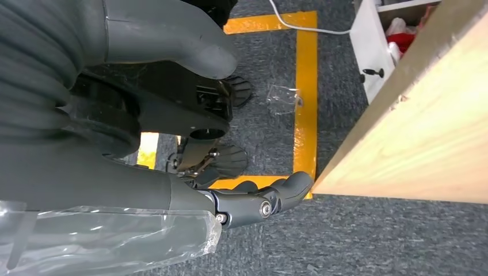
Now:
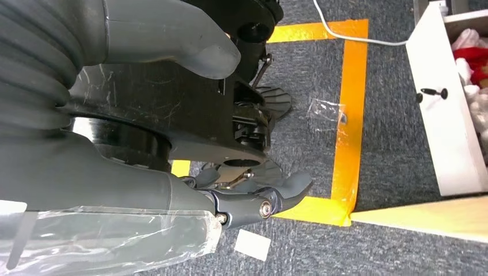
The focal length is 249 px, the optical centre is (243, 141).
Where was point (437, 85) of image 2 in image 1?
[375, 66]
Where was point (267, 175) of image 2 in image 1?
[233, 158]
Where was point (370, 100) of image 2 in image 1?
[322, 84]
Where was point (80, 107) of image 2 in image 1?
hidden
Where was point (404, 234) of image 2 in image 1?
[358, 200]
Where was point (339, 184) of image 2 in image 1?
[300, 161]
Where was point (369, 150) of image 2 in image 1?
[324, 128]
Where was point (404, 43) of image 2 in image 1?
[348, 32]
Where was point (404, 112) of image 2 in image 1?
[351, 93]
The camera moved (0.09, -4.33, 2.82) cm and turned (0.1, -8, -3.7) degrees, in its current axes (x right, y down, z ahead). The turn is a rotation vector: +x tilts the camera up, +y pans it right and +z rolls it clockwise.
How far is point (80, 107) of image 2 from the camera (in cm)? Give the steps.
Same point in image 1: hidden, so can't triangulate
Depth by eye ~ 16.8 cm
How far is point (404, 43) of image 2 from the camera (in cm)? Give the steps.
Same point in image 1: (348, 32)
Lens distortion: small
Without the rotation = (348, 32) rotated by (-0.1, 8, 3.7) degrees = (399, 33)
Parallax in y = 33 - 43 = -10 px
Pixels from centre = 33 - 141 = -108 px
Depth = (focal length * move down - pixels from centre * move ahead) / parallax = (249 * (-4.33) - (-108) * 2.82) / (-10) = (-1078.17 - (-304.56)) / (-10) = -773.61 / (-10) = 77.4 cm
